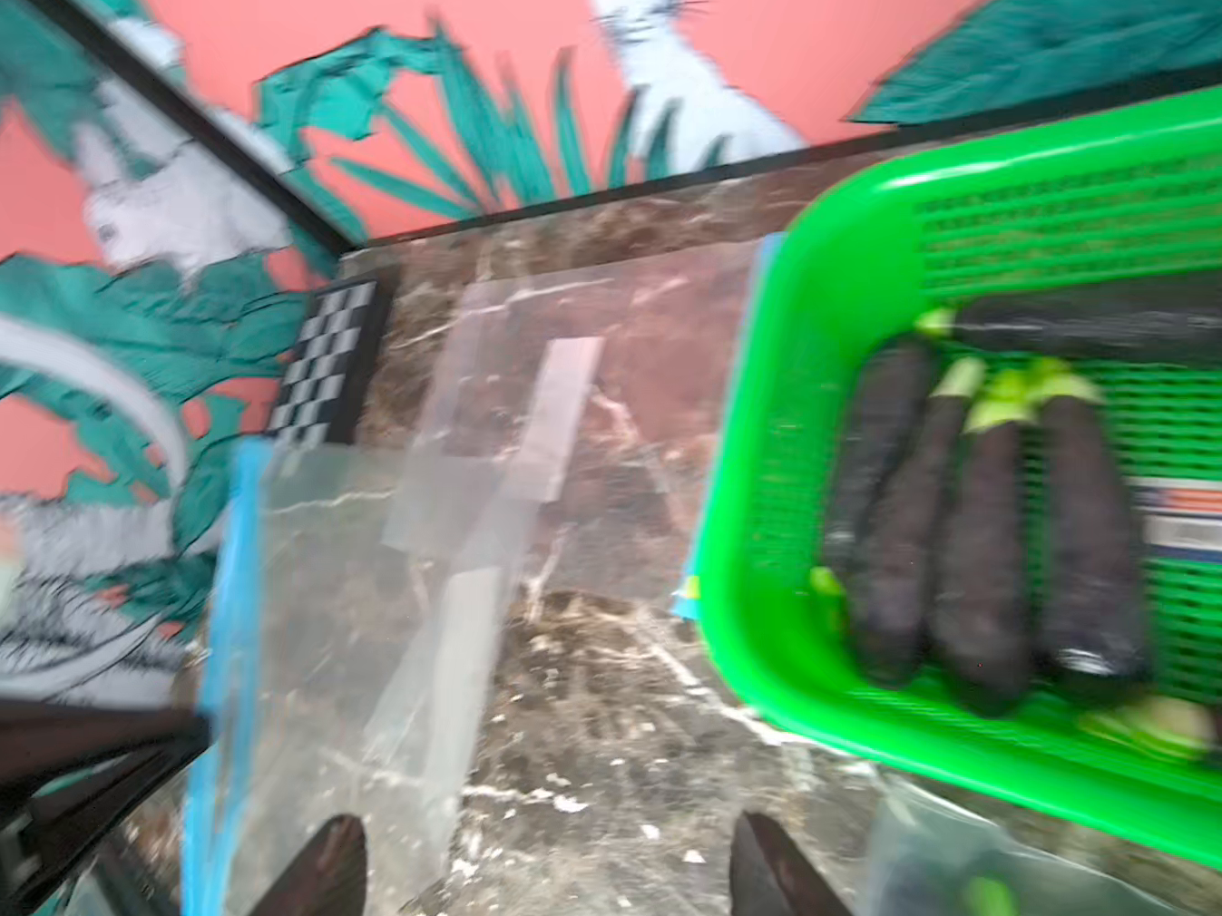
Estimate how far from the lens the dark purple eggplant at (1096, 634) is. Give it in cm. 24.8
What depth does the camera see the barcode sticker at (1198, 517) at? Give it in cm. 26.9
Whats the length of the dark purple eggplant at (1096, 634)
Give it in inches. 5.5
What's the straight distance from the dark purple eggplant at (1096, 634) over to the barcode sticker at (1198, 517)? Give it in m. 0.081
